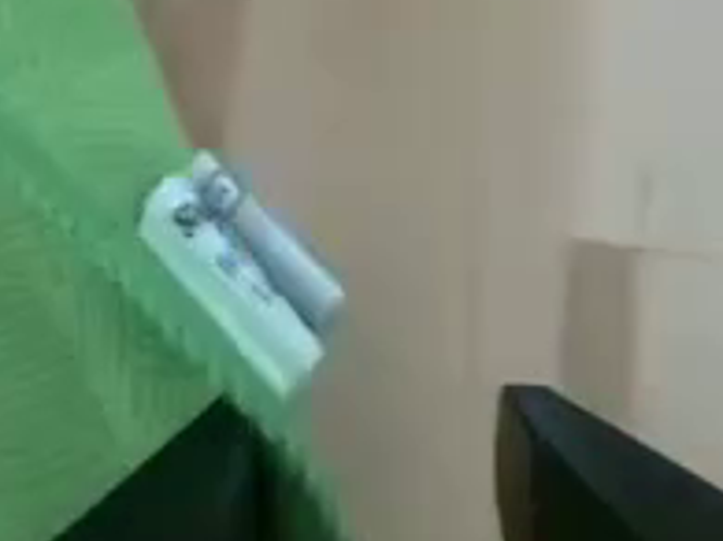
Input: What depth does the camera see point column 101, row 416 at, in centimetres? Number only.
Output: 13.3
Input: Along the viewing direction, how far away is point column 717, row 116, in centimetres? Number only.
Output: 15.7
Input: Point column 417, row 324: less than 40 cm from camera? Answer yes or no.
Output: Yes
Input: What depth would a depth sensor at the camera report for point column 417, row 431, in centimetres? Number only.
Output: 14.3
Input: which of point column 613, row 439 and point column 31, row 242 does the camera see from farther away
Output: point column 31, row 242
